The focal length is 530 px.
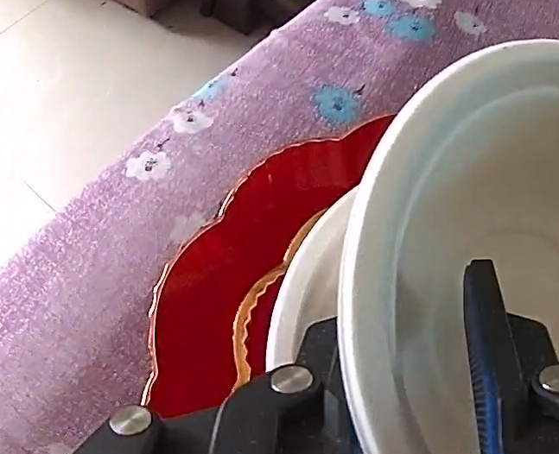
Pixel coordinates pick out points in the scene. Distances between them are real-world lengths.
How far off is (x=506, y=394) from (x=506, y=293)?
0.215ft

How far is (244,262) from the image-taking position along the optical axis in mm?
161

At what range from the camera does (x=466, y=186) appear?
12.1 cm

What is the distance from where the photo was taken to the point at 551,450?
0.217 feet

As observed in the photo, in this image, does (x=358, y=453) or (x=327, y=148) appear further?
(x=327, y=148)

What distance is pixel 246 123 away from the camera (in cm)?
23.1

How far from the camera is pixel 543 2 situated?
0.308 meters

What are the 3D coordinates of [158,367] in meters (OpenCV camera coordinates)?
(-0.034, 0.038, 0.138)

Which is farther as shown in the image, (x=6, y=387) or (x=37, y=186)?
(x=37, y=186)

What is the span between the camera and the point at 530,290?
13.5cm

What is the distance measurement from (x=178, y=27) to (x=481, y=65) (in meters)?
1.416

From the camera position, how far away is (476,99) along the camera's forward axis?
0.354ft

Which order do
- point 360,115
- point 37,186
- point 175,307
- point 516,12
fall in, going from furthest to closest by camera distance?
1. point 37,186
2. point 516,12
3. point 360,115
4. point 175,307

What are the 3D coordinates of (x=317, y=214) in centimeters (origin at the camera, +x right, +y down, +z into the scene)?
(1.2, -0.4, 17.4)

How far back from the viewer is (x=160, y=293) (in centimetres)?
14.6

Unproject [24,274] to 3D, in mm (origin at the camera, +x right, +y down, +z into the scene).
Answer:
(-101, 22, 190)

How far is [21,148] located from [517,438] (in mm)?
1295

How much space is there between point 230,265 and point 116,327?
5.4cm

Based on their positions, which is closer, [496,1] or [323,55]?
[323,55]

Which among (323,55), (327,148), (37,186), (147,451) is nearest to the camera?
(147,451)

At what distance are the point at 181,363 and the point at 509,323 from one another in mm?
87

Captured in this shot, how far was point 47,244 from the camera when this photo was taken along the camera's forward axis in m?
0.198

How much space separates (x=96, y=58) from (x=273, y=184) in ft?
4.327
